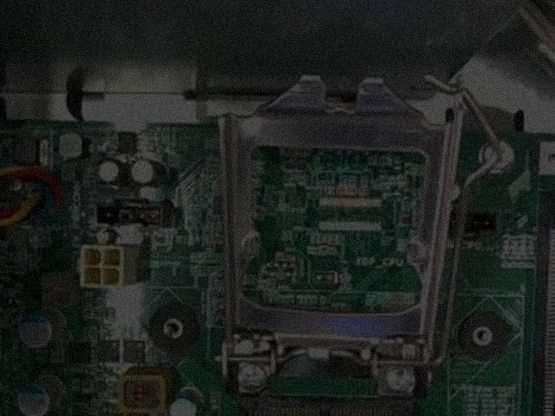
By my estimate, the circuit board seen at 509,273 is six inches from the camera.
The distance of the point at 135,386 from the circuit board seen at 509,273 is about four inches.
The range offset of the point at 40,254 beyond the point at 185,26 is two inches.
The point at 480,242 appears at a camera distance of six inches.
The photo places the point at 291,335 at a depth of six inches.
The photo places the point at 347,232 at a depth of six inches.
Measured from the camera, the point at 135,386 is six inches away.
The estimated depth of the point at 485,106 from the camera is seven inches.
